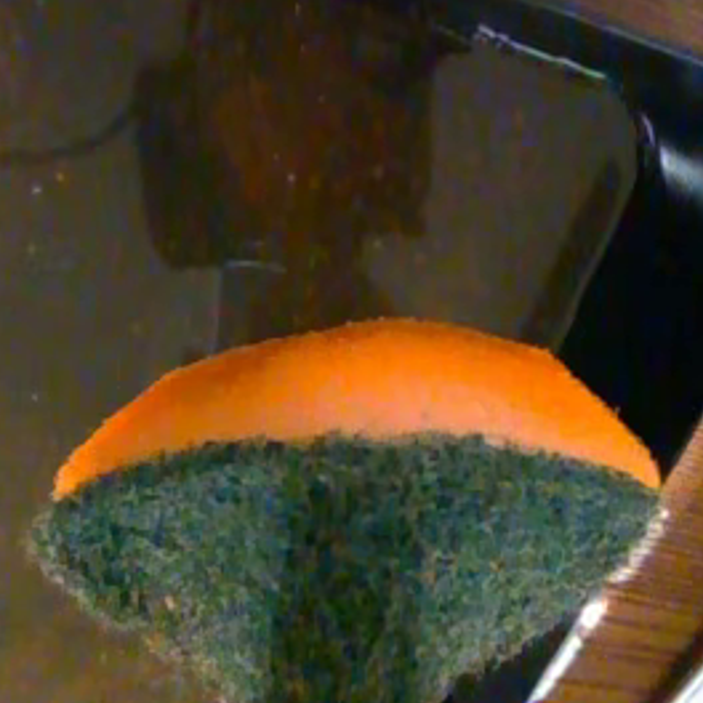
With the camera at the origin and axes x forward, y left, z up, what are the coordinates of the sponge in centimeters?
(6.9, 0.0, -1.1)
